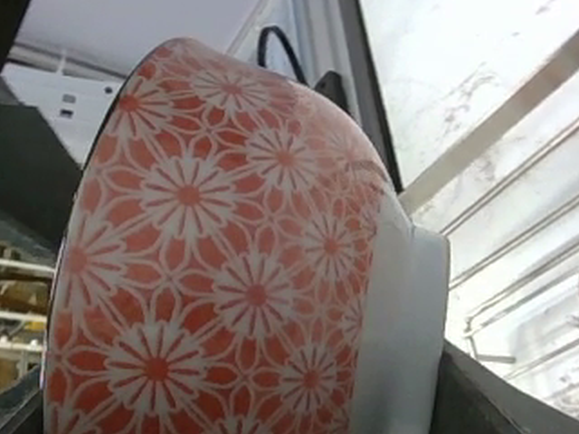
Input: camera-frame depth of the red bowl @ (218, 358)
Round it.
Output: That's 0.10 meters.
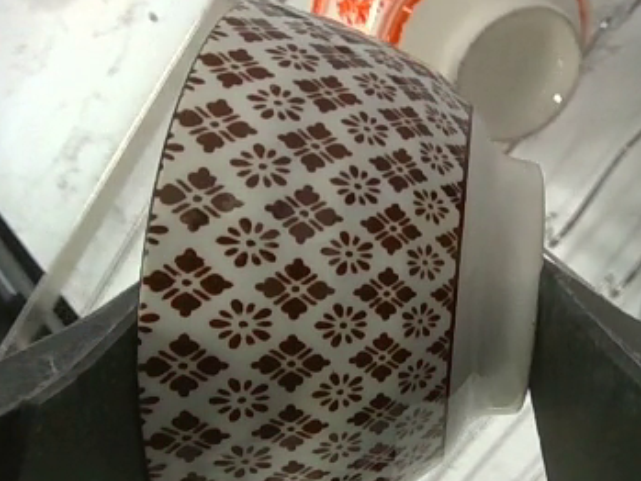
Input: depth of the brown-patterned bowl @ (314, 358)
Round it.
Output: That's 0.11 meters.
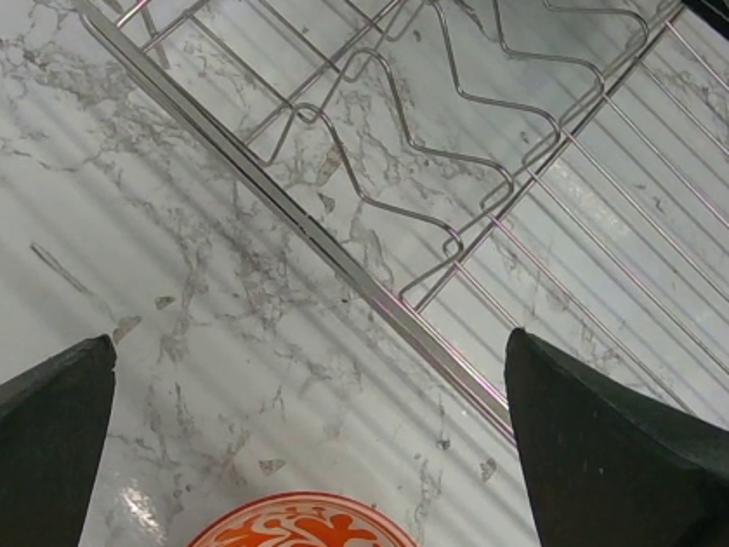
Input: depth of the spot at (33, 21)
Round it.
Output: That's 0.32 meters.
